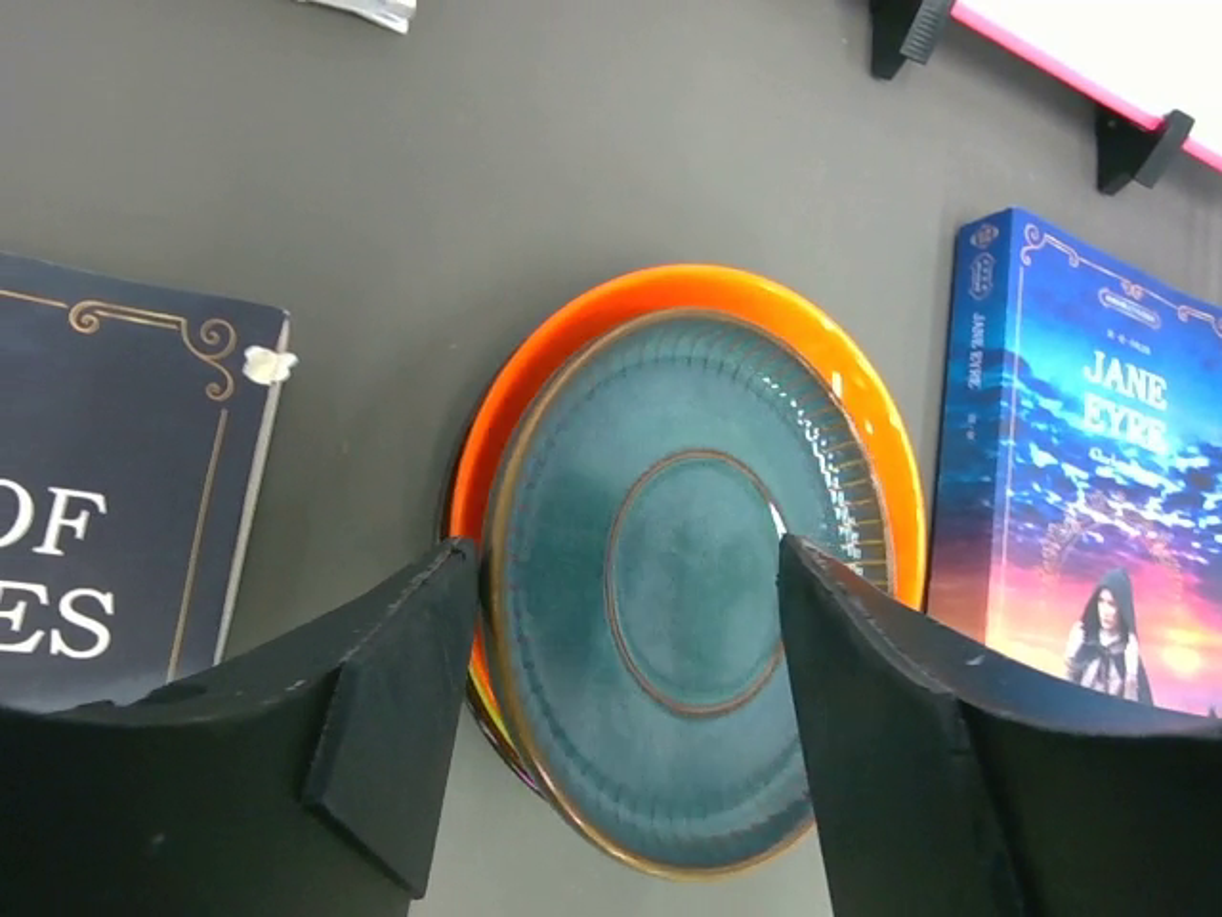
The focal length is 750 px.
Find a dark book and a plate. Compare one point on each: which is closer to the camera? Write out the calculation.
Dark book: pixel (142, 390), depth ≈ 15.2 cm
Plate: pixel (684, 444), depth ≈ 18.8 cm
Depths: 15.2 < 18.8
Answer: dark book
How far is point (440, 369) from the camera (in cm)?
20.8
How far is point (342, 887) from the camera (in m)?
0.083
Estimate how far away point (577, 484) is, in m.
0.170
